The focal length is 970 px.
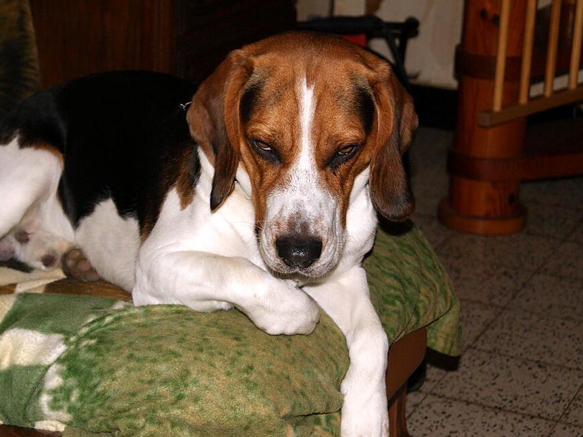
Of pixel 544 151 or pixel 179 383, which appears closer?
pixel 179 383

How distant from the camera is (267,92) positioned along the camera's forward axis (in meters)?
2.26

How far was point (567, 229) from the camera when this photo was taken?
197 inches

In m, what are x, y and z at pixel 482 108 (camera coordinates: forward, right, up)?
(4.78, 0.93, 0.54)

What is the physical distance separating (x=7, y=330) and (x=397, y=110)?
1074 millimetres

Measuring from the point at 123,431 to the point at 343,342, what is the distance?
0.64 m

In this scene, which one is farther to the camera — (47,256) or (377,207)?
(47,256)

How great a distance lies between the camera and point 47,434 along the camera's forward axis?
2.09 meters

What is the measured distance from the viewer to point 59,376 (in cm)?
209

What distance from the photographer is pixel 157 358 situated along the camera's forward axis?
2068 millimetres

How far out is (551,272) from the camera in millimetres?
4515

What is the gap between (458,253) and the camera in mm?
4718

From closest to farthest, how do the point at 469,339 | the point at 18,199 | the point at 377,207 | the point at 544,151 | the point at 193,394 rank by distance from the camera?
the point at 193,394
the point at 377,207
the point at 18,199
the point at 469,339
the point at 544,151

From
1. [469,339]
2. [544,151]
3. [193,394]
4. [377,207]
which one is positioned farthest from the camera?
[544,151]

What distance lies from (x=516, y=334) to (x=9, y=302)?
7.39 ft

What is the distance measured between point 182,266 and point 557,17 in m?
2.89

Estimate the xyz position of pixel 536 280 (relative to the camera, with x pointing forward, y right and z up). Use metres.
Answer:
(4.42, 1.10, -0.28)

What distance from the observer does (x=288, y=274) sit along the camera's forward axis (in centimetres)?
235

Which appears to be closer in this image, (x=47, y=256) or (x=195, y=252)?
(x=195, y=252)

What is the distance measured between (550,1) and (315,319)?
14.2ft

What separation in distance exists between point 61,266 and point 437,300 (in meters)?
1.17

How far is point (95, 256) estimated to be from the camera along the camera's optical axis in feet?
9.61

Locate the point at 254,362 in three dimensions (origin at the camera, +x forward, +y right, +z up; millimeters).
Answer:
(2114, -80, -313)
